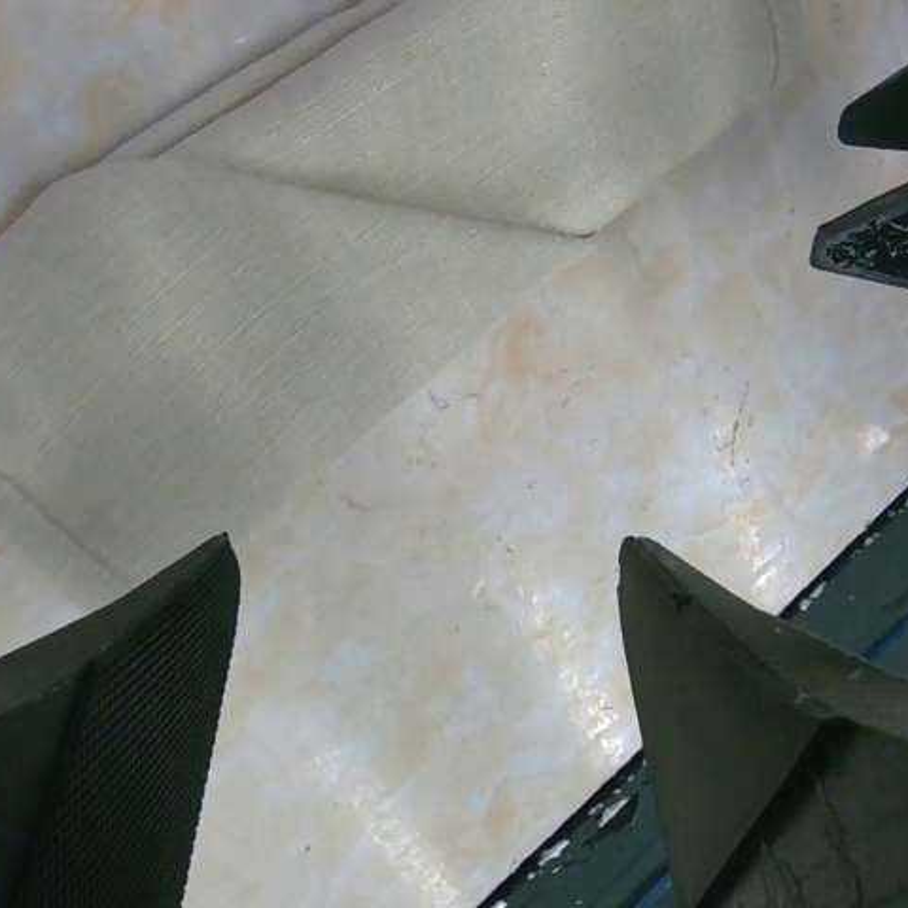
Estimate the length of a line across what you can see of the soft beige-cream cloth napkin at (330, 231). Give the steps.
True size: about 9.3 cm
Endpoints: (211, 88), (443, 366)
Size in the image = sqrt((443 - 211)^2 + (366 - 88)^2) = 362 px
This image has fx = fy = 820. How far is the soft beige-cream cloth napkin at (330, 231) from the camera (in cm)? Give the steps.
Depth = focal length * true size / size in the image = 820 * 9.3 / 362 = 21.1 cm
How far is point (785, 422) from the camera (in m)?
0.323
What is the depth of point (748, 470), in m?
0.319
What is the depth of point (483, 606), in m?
0.269
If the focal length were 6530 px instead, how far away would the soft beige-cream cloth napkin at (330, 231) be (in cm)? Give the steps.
Depth = focal length * true size / size in the image = 6530 * 9.3 / 362 = 167.8 cm
